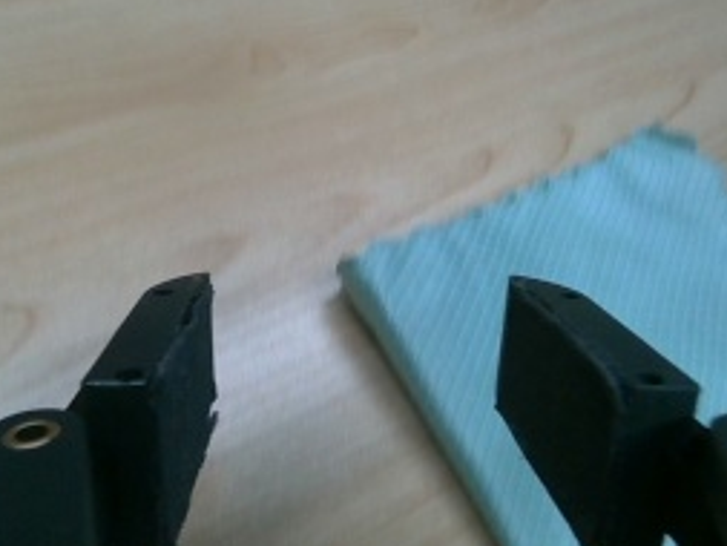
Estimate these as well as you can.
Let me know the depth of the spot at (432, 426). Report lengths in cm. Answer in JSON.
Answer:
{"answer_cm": 13.9}
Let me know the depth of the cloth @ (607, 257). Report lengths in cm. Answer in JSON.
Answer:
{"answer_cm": 18.1}
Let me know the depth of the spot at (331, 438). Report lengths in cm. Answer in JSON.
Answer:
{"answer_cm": 13.2}
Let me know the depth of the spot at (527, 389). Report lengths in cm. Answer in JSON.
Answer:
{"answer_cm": 9.3}
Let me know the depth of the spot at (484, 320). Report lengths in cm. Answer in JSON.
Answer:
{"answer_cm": 15.9}
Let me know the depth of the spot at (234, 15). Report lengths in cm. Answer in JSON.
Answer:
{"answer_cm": 20.1}
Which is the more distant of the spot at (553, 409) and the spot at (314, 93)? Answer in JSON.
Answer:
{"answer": "spot at (314, 93)"}
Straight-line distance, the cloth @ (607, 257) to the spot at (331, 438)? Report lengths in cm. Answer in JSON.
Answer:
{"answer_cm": 9.7}
